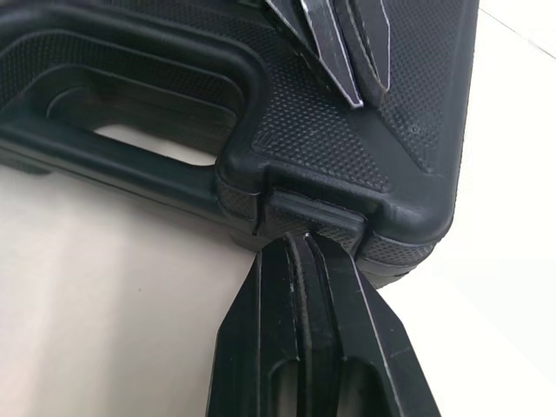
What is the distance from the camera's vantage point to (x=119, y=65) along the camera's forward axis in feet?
0.39

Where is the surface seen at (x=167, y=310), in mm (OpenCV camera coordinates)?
(-37, 34, 114)

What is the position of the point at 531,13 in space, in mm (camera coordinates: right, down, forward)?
(184, -143, 245)

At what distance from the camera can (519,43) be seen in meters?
0.22

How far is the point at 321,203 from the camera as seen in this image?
0.300 feet

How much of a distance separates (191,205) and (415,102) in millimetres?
76

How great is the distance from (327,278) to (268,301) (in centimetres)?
1.3

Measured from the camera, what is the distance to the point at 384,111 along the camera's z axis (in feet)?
0.33

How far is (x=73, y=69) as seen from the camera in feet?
0.41

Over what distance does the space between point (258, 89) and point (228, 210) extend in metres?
0.04

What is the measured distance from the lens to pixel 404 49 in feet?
0.37

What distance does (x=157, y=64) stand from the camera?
0.375 feet

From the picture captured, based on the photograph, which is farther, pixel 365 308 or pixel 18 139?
pixel 18 139

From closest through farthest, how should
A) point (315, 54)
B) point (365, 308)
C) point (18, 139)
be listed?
point (365, 308) < point (315, 54) < point (18, 139)

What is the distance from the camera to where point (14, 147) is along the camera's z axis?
11.3cm

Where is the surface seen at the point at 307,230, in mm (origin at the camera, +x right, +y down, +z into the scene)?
(8, 6, 94)

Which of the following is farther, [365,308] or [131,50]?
[131,50]

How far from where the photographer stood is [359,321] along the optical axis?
0.197ft

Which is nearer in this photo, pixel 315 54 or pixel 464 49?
pixel 315 54

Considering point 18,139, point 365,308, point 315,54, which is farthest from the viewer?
point 18,139

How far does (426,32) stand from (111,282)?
142 mm
